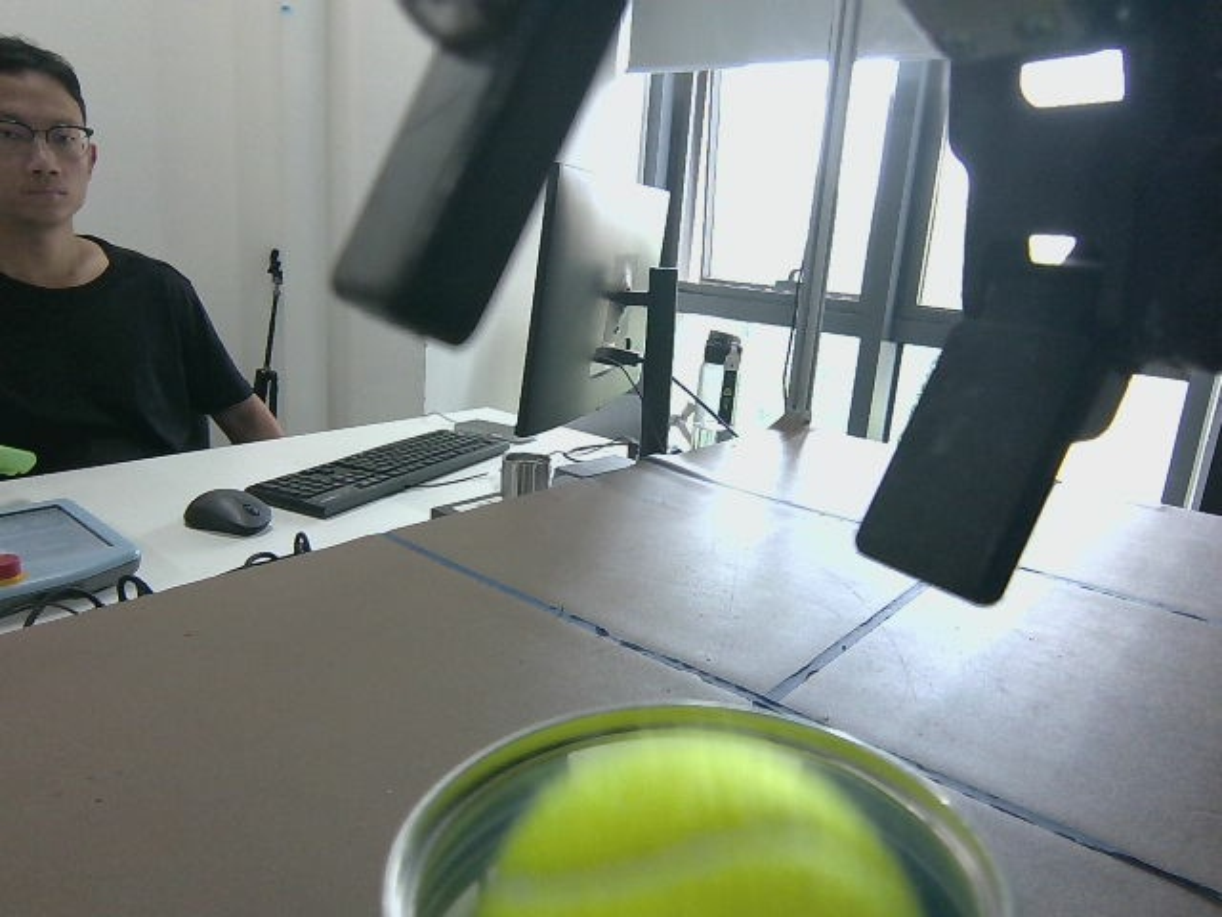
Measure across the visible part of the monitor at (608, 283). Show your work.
True size ≈ 31.4 cm
Endpoints: (593, 413), (620, 181)
Apparent size = √((620 − 593)² + (413 − 181)²) = 234 px
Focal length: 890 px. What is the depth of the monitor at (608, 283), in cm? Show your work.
Distance from the camera = focal length × true size ÷ apparent size = 890 × 31.4 ÷ 234 = 119.4 cm
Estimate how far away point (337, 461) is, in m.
1.323
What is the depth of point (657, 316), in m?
1.246
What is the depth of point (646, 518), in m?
0.903
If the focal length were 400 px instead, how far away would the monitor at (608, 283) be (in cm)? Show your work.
Distance from the camera = focal length × true size ÷ apparent size = 400 × 31.4 ÷ 234 = 53.7 cm
